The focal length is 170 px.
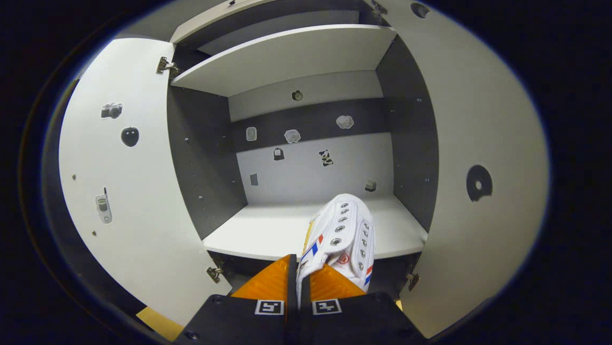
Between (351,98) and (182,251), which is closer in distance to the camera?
(182,251)

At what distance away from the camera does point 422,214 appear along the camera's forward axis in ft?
0.901

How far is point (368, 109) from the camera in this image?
1.476 feet

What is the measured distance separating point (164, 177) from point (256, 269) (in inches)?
15.89

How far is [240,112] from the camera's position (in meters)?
0.512

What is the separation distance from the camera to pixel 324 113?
1.562 feet

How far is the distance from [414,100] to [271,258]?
426 mm

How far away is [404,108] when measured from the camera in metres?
0.304

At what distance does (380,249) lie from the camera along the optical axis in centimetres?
24.3

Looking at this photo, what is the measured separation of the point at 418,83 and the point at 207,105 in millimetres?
520

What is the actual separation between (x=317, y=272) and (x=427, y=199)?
26.6cm

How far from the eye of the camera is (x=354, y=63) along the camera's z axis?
36.7 cm

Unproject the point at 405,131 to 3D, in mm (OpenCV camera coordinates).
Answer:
(230, -107, 336)

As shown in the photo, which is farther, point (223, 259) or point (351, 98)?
point (351, 98)

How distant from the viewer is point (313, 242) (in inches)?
5.32

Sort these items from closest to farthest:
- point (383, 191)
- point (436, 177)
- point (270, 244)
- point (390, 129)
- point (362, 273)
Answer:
point (362, 273) → point (436, 177) → point (270, 244) → point (390, 129) → point (383, 191)

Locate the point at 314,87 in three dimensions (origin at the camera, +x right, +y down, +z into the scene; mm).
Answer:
(29, -295, 461)

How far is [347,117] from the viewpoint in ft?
1.535

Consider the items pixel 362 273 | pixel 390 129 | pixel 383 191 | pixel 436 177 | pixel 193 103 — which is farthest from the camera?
pixel 383 191

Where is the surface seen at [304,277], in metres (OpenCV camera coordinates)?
(0.000, 0.080, 0.095)

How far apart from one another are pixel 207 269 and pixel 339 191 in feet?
1.460

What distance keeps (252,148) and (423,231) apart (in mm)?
536

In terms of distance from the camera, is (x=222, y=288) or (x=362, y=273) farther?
(x=222, y=288)
